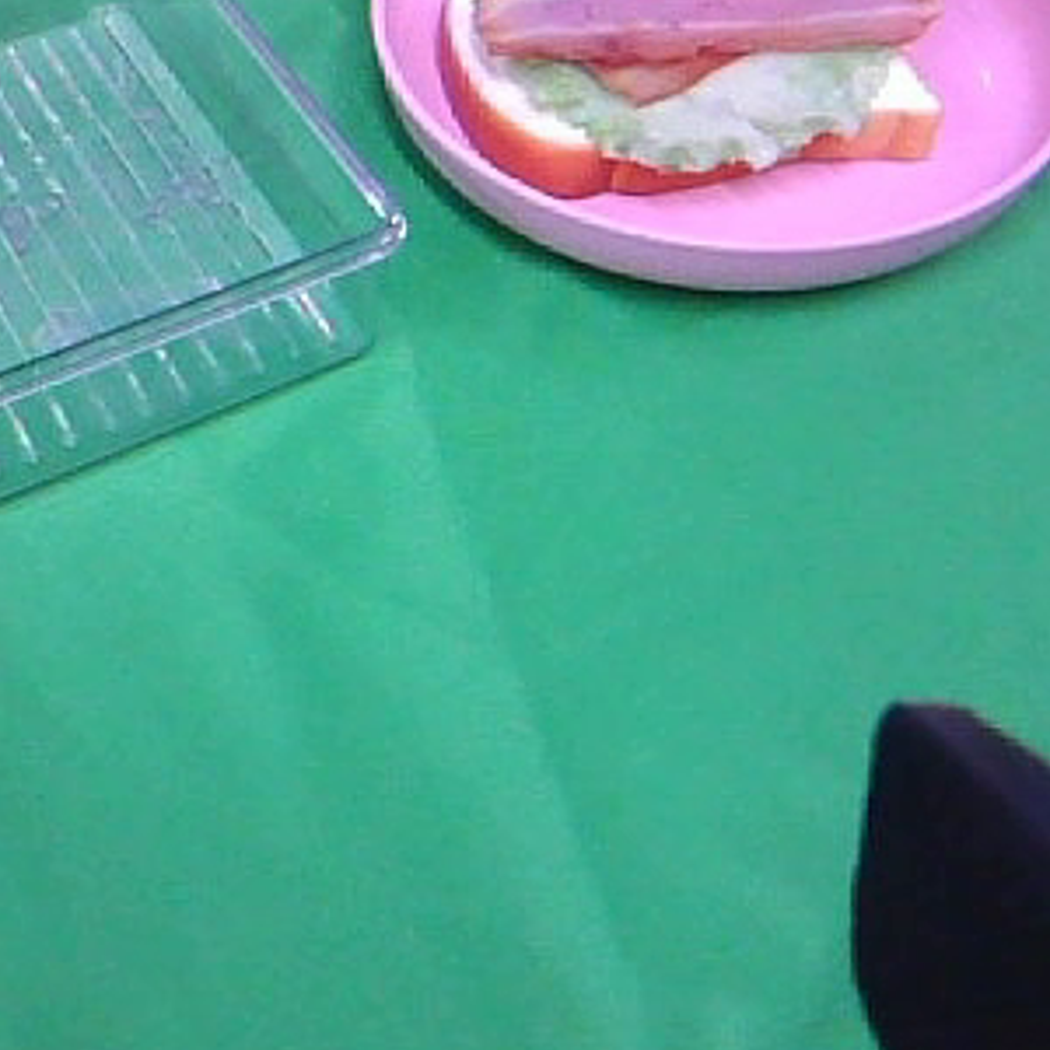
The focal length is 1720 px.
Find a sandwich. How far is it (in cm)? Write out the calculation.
Position in the image: (673, 47)
Edges: (442, 66), (924, 29)
Apparent span = √((924 - 442)² + (66 - 29)²) = 483 px
Actual span ≈ 14.2 cm
Depth = focal length · actual span / apparent span = 1720 · 14.2 / 483 = 50.6 cm
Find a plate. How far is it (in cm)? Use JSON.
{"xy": [1002, 57], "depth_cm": 53.3}
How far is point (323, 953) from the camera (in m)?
0.363
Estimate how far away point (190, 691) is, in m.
0.404
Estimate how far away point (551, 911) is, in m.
0.370
